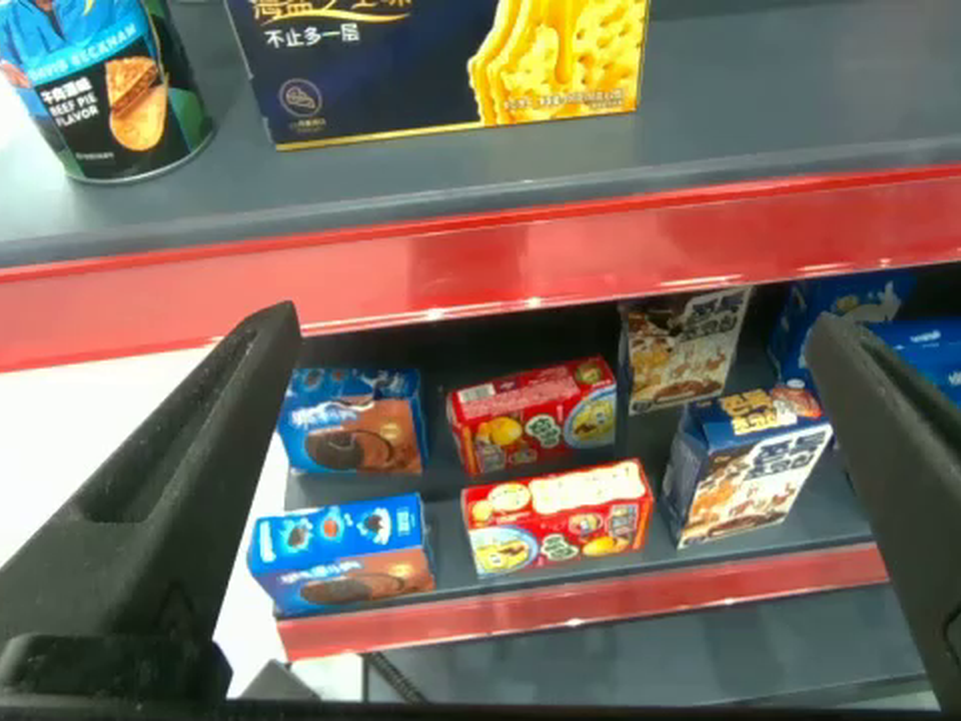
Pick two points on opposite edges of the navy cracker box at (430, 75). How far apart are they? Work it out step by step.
Physical size: about 17.4 cm
Opposite edges: (249, 75), (639, 75)
Size in the image = 639 - 249 = 390 px
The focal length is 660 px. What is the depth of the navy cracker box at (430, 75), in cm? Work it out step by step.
Distance from the camera = focal length * physical size / size in the image = 660 * 17.4 / 390 = 29.4 cm
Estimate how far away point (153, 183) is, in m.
0.29
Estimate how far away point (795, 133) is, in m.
0.30
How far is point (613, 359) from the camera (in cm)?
67.3
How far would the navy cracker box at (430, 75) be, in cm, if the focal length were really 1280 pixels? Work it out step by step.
Distance from the camera = focal length * physical size / size in the image = 1280 * 17.4 / 390 = 57.1 cm
